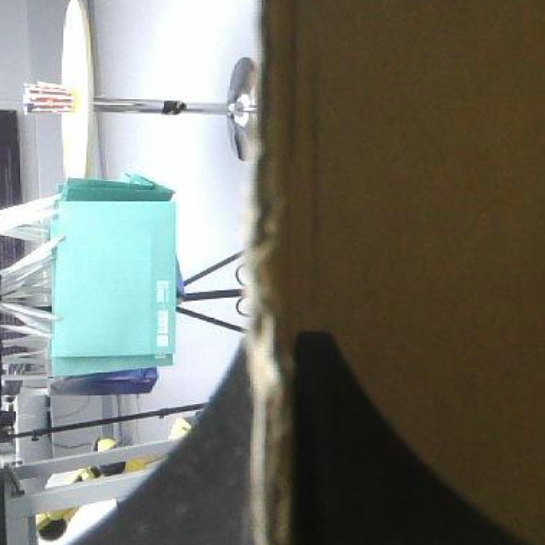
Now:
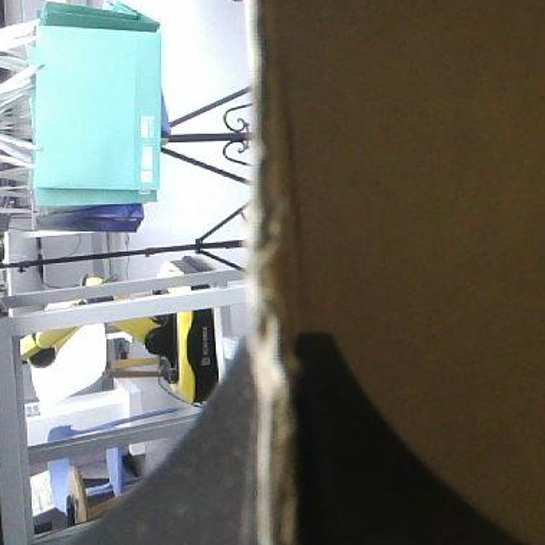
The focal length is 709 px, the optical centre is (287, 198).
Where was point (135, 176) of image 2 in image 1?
[151, 340]
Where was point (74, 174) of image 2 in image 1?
[91, 342]
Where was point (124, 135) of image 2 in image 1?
[140, 301]
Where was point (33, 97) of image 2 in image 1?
[54, 268]
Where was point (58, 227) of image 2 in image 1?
[70, 392]
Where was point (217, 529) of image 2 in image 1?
on the gripper
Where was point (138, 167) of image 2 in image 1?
[154, 332]
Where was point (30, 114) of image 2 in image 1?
[50, 284]
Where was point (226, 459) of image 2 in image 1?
on the gripper
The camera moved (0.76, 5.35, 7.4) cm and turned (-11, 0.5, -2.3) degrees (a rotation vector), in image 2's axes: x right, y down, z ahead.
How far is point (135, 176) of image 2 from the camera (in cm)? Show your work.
Same point in image 1: (151, 340)
Lens distortion: small
Corrected for the turn = (151, 340) rotated by (11, -0.5, 2.3) degrees = (144, 197)
Parallax in y = 197 - 176 = 21 px
Pixels from centre = 197 - 198 = -1 px
Depth = (focal length * move down - pixels from centre * move ahead) / parallax = (709 * 5.35 - (-1) * 7.4) / 21 = (3793.15 - (-7.4)) / 21 = 3800.55 / 21 = 181.0 cm
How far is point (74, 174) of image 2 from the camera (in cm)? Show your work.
Same point in image 1: (91, 342)
Lens distortion: small
Corrected for the turn = (91, 342) rotated by (11, -0.5, 2.3) degrees = (85, 196)
Parallax in y = 196 - 174 = 22 px
Pixels from centre = 196 - 198 = -2 px
Depth = (focal length * move down - pixels from centre * move ahead) / parallax = (709 * 5.35 - (-2) * 7.4) / 22 = (3793.15 - (-14.8)) / 22 = 3807.95 / 22 = 173.1 cm
